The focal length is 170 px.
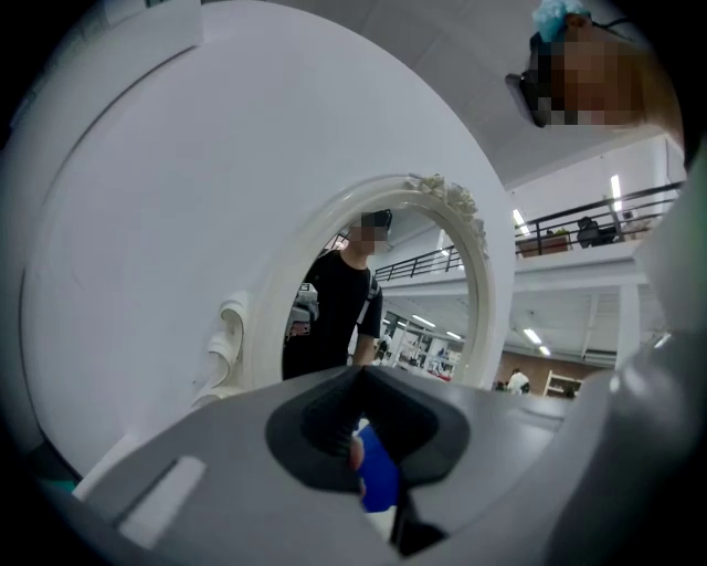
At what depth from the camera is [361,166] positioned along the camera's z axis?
0.27 metres

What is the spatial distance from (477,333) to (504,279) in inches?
11.69

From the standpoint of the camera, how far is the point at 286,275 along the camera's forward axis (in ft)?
0.69

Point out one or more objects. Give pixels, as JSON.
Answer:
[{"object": "mirror", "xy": [411, 297]}]

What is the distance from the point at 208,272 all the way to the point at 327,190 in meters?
0.22

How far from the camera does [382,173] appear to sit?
283 millimetres

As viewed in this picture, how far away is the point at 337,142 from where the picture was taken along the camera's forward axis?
0.26 meters

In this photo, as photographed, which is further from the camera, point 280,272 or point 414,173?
point 414,173

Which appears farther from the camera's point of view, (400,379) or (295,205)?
(295,205)

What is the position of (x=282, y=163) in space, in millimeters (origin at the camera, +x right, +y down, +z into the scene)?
(-127, -199, 227)

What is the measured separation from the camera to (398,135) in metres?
0.33

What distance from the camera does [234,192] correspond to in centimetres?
20.1

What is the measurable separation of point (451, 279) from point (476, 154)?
2799 millimetres

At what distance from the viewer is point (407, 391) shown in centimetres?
7.0

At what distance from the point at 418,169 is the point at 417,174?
0.169 feet

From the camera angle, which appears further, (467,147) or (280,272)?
(467,147)

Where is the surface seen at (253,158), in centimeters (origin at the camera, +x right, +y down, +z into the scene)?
(-17.4, -20.6, 21.1)

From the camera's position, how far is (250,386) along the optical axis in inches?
7.01
